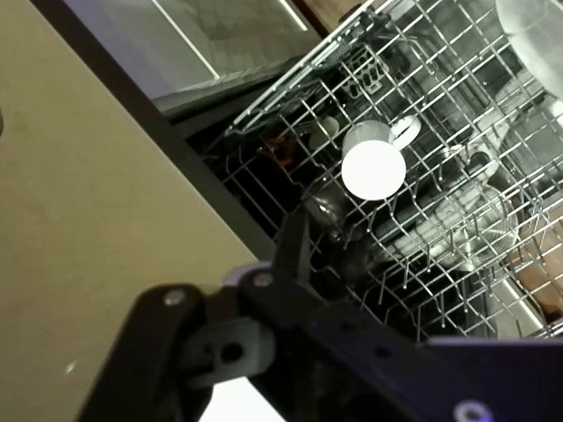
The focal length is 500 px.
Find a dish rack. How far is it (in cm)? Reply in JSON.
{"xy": [436, 100], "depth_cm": 71.2}
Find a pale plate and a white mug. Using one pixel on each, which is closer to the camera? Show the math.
Pale plate: at (557, 50), depth ≈ 55.6 cm
White mug: at (373, 166), depth ≈ 62.9 cm
Depths: 55.6 < 62.9
Answer: pale plate
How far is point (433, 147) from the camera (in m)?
0.735
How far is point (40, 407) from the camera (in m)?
0.568
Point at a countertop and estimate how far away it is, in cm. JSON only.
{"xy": [85, 176], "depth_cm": 45.5}
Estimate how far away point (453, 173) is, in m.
0.734
